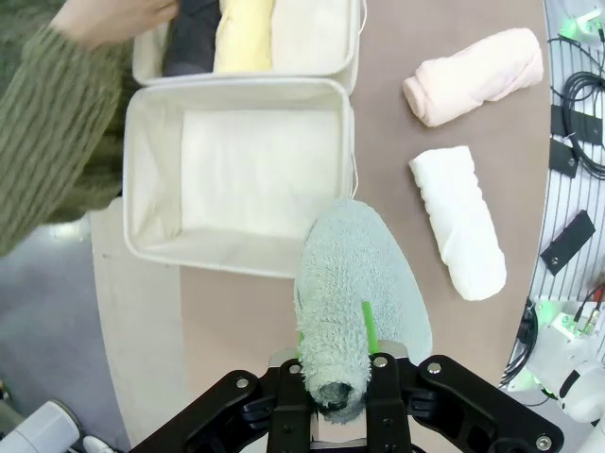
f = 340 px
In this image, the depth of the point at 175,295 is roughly 62.0 in.
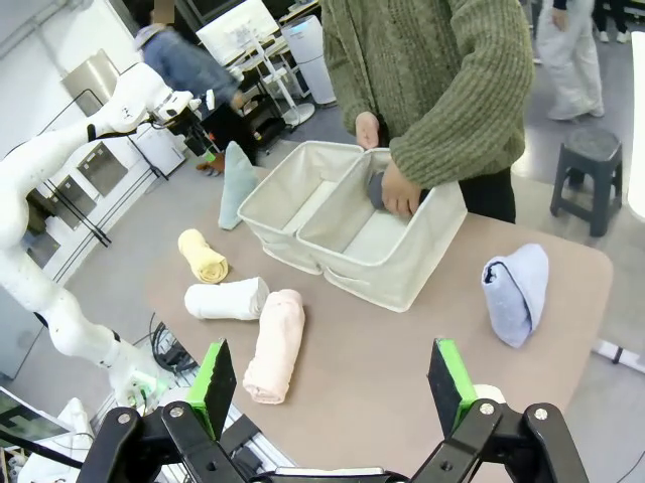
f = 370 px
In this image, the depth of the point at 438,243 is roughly 26.4 in.
